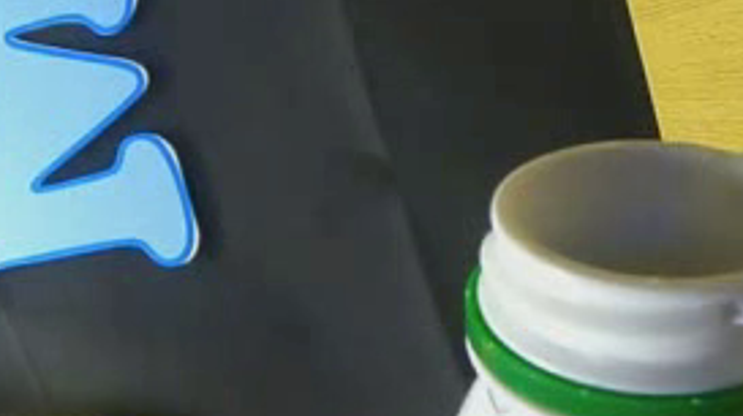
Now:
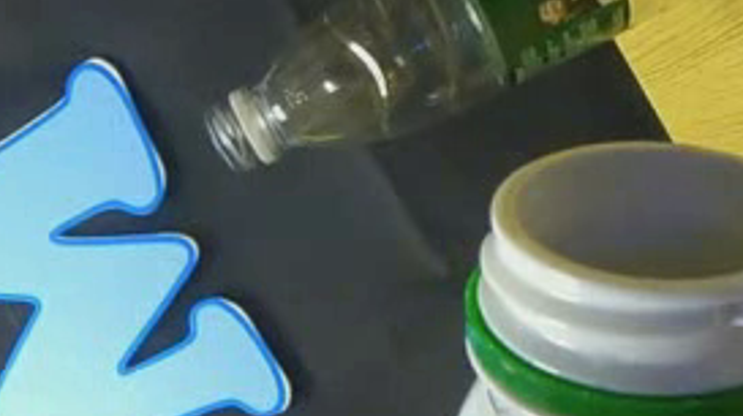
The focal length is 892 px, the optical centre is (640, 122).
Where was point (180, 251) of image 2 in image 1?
[130, 78]
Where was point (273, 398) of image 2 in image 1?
[180, 247]
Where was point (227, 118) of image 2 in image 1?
out of view
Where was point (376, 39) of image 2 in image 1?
out of view
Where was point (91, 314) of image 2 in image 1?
[21, 123]
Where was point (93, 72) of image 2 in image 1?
out of view
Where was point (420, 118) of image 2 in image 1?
out of view
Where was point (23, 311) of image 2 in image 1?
out of view
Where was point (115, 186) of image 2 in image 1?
out of view
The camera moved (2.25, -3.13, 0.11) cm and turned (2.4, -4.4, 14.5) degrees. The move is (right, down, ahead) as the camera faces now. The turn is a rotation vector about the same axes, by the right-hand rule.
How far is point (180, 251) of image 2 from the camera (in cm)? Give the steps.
Match in image 1: (130, 78)
Lens distortion: too large to triangulate
Depth by eye ≈ 65.8 cm
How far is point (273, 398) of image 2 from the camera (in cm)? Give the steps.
Match in image 1: (180, 247)
Lens distortion: too large to triangulate
Depth by eye ≈ 64.1 cm
